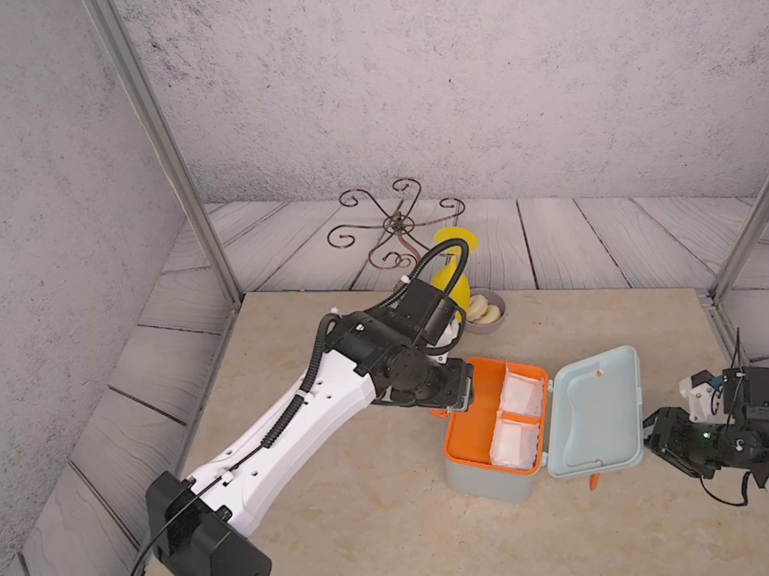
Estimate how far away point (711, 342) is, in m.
1.155
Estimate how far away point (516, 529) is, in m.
0.876
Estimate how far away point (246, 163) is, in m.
1.017
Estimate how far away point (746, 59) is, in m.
0.868
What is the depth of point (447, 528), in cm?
88.1
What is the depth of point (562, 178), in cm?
104.7
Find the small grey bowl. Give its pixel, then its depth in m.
(494, 299), 1.141 m
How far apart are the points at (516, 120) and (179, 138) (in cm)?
63.6
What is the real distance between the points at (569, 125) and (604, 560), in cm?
77.3
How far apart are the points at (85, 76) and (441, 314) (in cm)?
67.1
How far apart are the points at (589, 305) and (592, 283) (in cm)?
7.9
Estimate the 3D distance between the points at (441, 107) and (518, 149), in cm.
16.9
